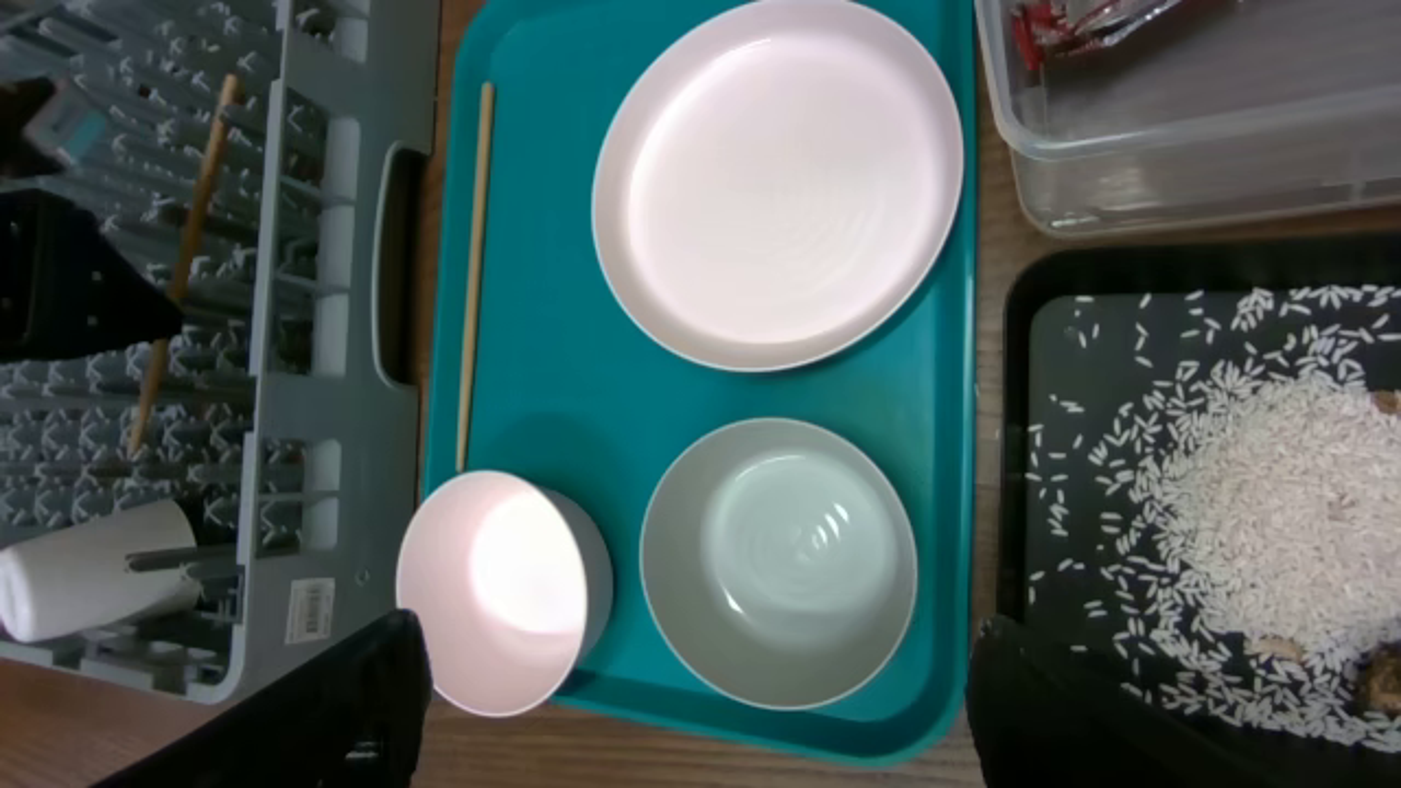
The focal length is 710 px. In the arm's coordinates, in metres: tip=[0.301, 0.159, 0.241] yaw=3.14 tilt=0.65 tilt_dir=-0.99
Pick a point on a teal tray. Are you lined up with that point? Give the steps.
Teal tray: pixel (592, 403)
Spot straight below the gripper: (899, 522)
Gap right in the image ~ -0.167 m
Gap up in the image ~ 0.057 m
Image right, in the arm's axes = (cos(yaw), sin(yaw)) = (cos(3.14), sin(3.14)) = (-1.000, 0.002)
Image up, in the arm's axes = (-sin(yaw), cos(yaw)) = (-0.002, -1.000)
Move = gap right * image right + gap up * image up = -0.167 * (-1.000, 0.002) + 0.057 * (-0.002, -1.000) = (0.167, -0.057) m
New position = tip + move = (0.301, 0.159) + (0.167, -0.057) = (0.468, 0.102) m
Distance to move = sqrt(0.167**2 + (-0.057)**2) = 0.176 m
Lined up (within 0.02 m)? 0.176 >= 0.02, so no
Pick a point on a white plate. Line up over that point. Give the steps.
White plate: pixel (780, 174)
Spot straight below the gripper: (899, 522)
Gap right in the image ~ -0.056 m
Gap up in the image ~ 0.170 m
Image right, in the arm's axes = (cos(yaw), sin(yaw)) = (cos(3.14), sin(3.14)) = (-1.000, 0.002)
Image up, in the arm's axes = (-sin(yaw), cos(yaw)) = (-0.002, -1.000)
Move = gap right * image right + gap up * image up = -0.056 * (-1.000, 0.002) + 0.170 * (-0.002, -1.000) = (0.056, -0.170) m
New position = tip + move = (0.301, 0.159) + (0.056, -0.170) = (0.357, -0.011) m
Distance to move = sqrt(0.056**2 + (-0.170)**2) = 0.179 m
Lined up to begin with (within 0.02 m)? 0.179 >= 0.02, so no
